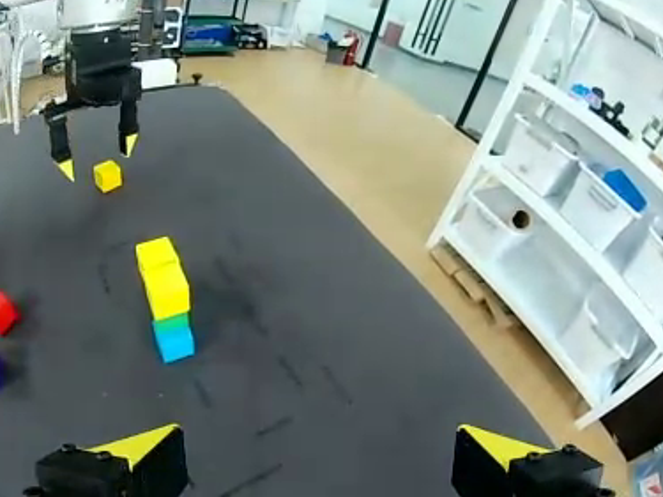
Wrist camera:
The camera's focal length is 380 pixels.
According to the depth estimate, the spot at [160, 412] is 10.6 inches from the camera.
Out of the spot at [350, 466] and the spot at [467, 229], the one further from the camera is the spot at [467, 229].
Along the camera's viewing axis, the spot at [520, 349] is 57.1 inches out.
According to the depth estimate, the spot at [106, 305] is 13.1 inches from the camera.
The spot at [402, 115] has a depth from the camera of 121.1 inches.
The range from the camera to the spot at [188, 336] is 11.9 inches.
